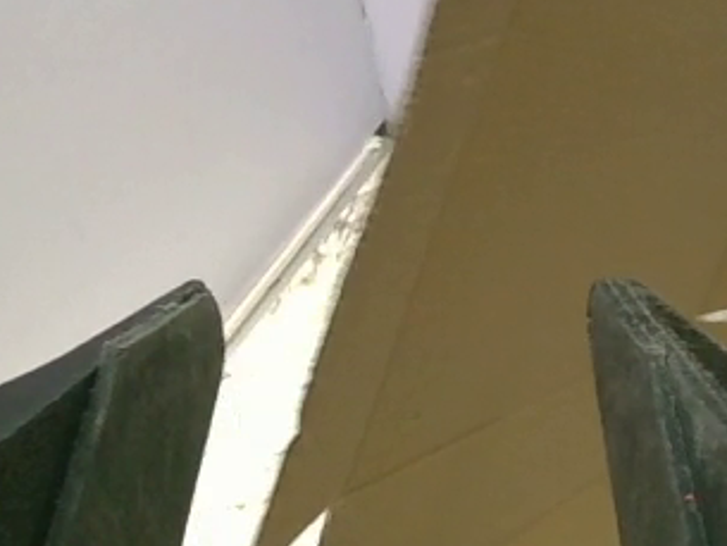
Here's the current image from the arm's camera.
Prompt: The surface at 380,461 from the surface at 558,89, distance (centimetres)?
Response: 9.8 centimetres.

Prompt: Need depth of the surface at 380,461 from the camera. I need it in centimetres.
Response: 22.7 centimetres.

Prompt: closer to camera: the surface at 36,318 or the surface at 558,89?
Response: The surface at 558,89.

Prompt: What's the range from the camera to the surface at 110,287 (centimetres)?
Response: 72.4 centimetres.

